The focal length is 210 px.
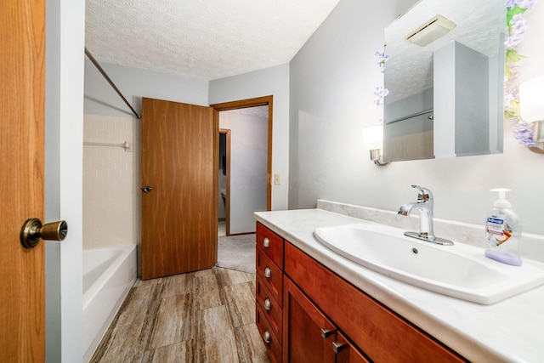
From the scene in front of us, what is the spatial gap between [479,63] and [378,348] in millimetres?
962

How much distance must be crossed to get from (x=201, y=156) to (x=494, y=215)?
2.33 metres

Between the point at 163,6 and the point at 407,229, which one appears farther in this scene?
the point at 163,6

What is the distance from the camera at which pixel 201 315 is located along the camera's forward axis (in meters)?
1.62

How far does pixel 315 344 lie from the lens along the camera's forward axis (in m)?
0.70

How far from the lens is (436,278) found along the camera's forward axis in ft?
2.12

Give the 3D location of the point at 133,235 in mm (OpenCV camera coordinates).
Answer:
(-1493, 579, 2287)

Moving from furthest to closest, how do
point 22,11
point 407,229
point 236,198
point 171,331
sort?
point 236,198
point 171,331
point 407,229
point 22,11

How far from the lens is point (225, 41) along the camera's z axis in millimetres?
1862

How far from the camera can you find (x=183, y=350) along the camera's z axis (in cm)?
129

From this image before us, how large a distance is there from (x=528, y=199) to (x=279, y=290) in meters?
0.93

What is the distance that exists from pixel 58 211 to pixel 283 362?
1.03 m

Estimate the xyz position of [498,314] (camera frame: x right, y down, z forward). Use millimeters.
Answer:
(384, 226, 359)

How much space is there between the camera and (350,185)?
1.34 m

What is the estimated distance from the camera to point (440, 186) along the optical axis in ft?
2.77

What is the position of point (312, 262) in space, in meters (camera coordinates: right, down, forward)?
(0.14, 0.28, 0.73)

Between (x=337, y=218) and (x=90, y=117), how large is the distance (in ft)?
8.34

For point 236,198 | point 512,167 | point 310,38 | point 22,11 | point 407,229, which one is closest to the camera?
point 22,11

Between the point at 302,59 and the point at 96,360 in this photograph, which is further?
the point at 302,59

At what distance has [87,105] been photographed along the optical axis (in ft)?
6.77

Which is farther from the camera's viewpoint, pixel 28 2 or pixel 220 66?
pixel 220 66

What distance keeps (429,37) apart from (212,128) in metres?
2.11

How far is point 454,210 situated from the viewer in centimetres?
80
